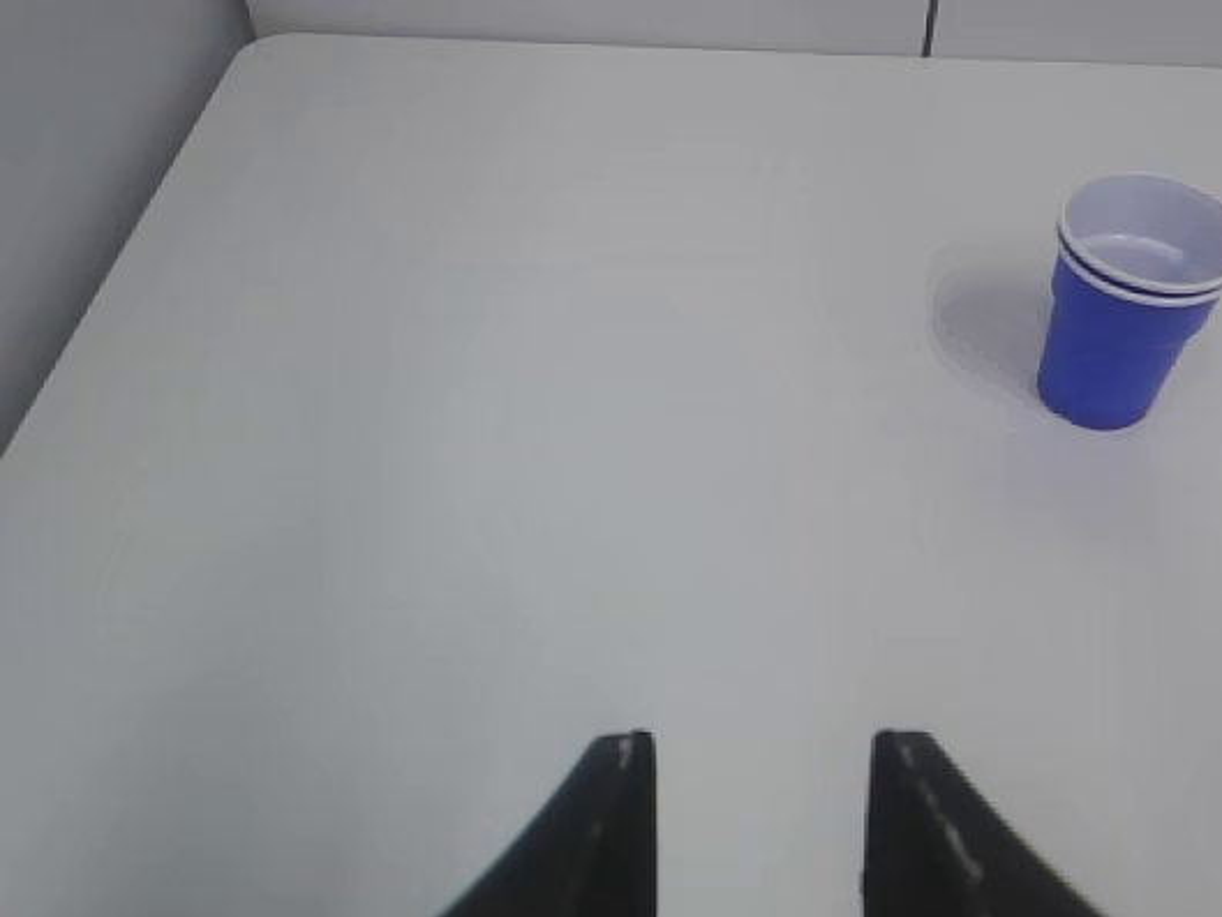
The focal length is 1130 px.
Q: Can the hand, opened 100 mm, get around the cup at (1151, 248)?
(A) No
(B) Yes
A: B
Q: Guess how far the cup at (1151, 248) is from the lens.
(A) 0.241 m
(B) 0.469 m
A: B
